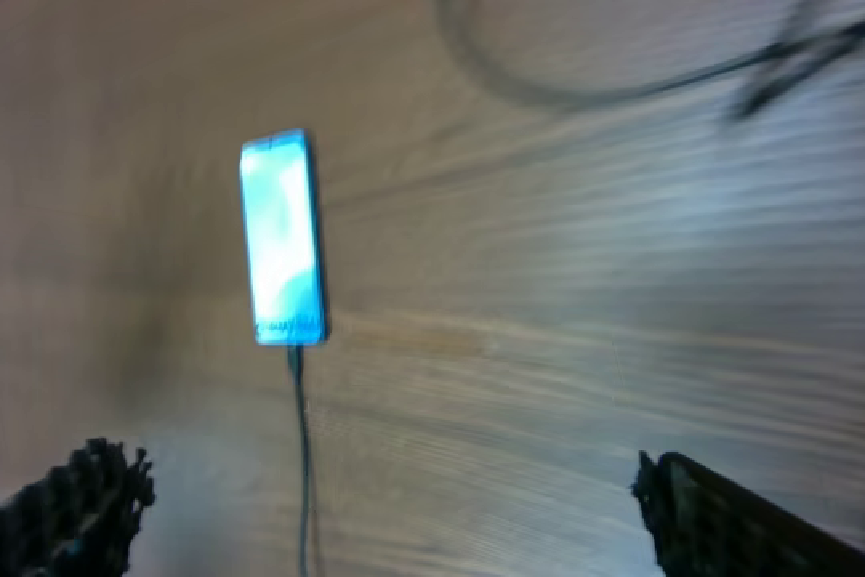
How much more must the gripper move forward for its fingers to be level with the phone located at <276, 173>, in inches? 13.0 in.
Before grasping the phone located at <276, 173>, does the gripper need to go left? Reply YES or NO. YES.
